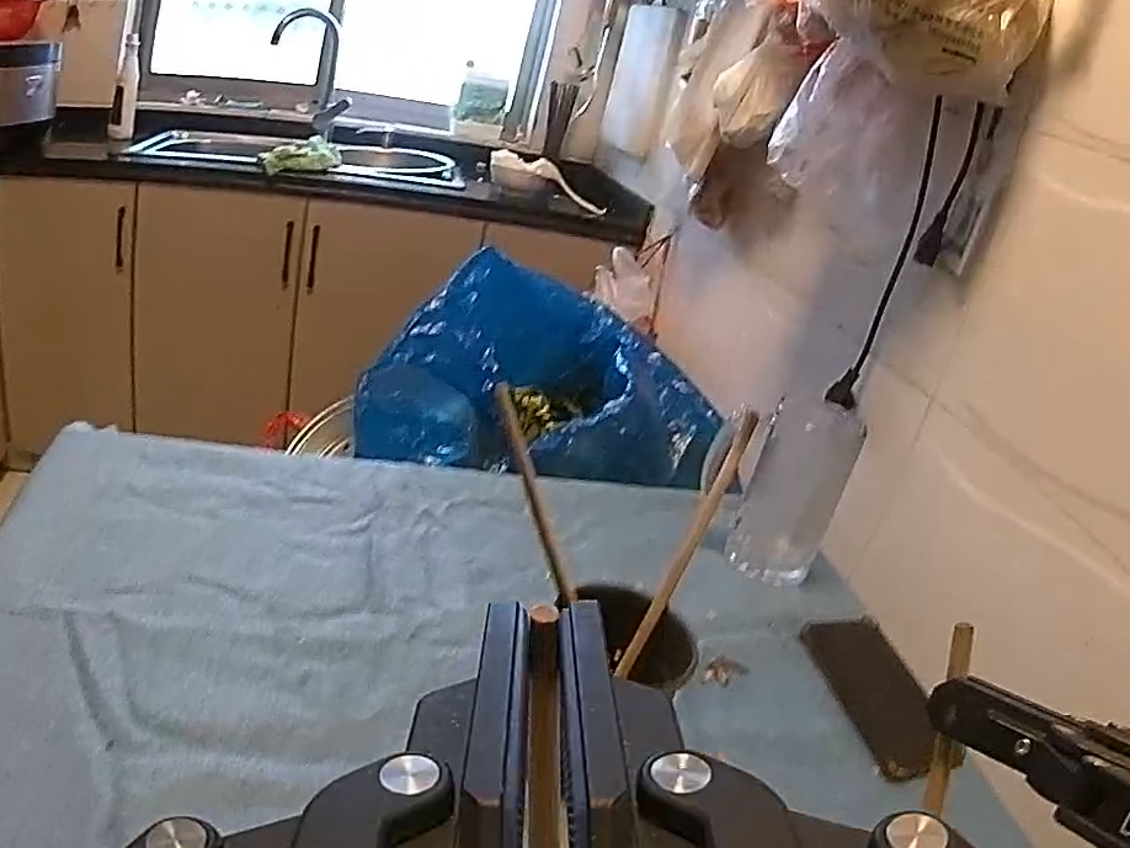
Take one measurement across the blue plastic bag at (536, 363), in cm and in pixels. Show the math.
Actual span: about 37.4 cm
Opposite edges: (387, 349), (686, 378)
Span in pixels = sqrt((686 - 387)^2 + (378 - 349)^2) = 300 px
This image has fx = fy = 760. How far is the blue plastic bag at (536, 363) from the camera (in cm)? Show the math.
Depth = focal length * actual span / span in pixels = 760 * 37.4 / 300 = 94.7 cm
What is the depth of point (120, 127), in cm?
148.1
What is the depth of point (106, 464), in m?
0.545
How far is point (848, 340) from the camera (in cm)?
86.3
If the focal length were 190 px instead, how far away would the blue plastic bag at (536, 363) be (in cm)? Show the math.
Depth = focal length * actual span / span in pixels = 190 * 37.4 / 300 = 23.7 cm
